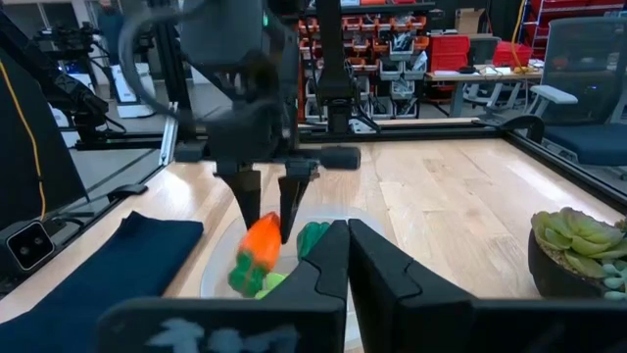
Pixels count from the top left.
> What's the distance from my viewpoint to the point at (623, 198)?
Roughly 41.5 centimetres from the viewpoint.
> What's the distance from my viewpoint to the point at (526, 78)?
Roughly 207.0 centimetres from the viewpoint.
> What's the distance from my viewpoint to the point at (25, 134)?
Roughly 186.2 centimetres from the viewpoint.
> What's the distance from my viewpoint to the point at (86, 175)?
Roughly 259.2 centimetres from the viewpoint.
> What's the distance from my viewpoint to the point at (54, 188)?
Roughly 200.5 centimetres from the viewpoint.
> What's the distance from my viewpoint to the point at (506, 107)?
Roughly 319.9 centimetres from the viewpoint.
